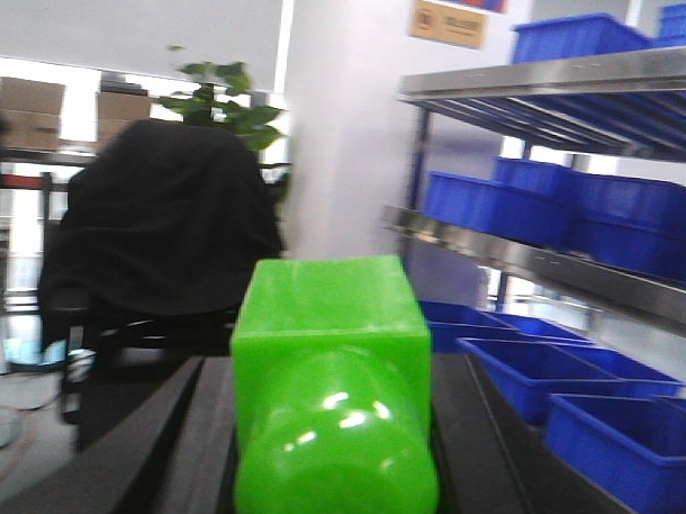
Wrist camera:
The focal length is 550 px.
does the surface at (63, 141) exceed 3 m in distance from the camera
Answer yes or no. No
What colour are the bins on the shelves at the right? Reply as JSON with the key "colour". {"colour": "blue"}
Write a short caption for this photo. A gripper holds up a bright object in a room with storage shelves, a plant and a draped chair.
distance the green block at (334, 348) and the surface at (658, 194)
I need it in metres. No need to be exact. 2.0 m
what depth is the surface at (206, 260) at
I need it in metres. No need to be exact. 1.5 m
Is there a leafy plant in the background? Yes, there is.
